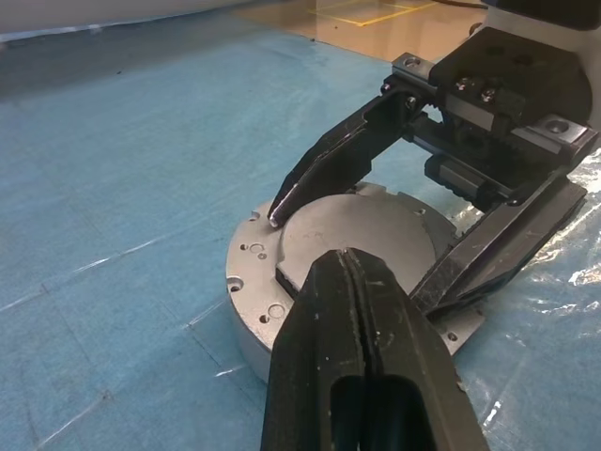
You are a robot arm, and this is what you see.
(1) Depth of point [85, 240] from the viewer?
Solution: 19.7 cm
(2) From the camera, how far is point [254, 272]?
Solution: 13.2 cm
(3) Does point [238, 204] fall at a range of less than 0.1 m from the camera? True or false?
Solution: False
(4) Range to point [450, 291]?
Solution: 10.4 cm
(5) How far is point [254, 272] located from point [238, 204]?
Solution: 9.6 cm
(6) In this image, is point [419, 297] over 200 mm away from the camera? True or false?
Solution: False
